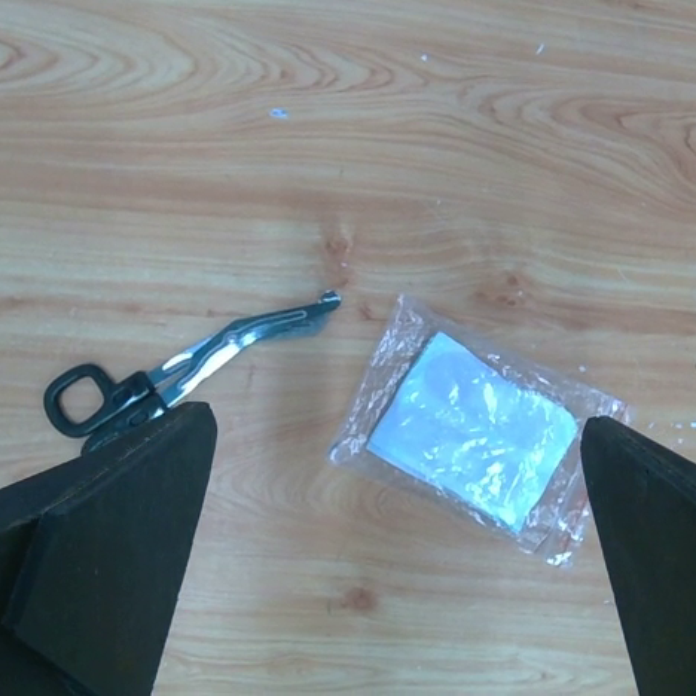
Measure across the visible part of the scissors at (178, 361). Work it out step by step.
Real size ≈ 11.8 cm
Edge pixels: (52, 424), (279, 311)
Size in the image = sqrt((279 - 52)^2 + (424 - 311)^2) = 254 px
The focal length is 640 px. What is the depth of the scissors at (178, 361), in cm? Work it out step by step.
Distance = focal length * real size / size in the image = 640 * 11.8 / 254 = 29.7 cm
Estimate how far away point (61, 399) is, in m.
0.304
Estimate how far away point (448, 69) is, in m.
0.340
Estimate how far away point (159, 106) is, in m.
0.320
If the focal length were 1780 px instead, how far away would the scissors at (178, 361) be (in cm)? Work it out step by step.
Distance = focal length * real size / size in the image = 1780 * 11.8 / 254 = 82.7 cm
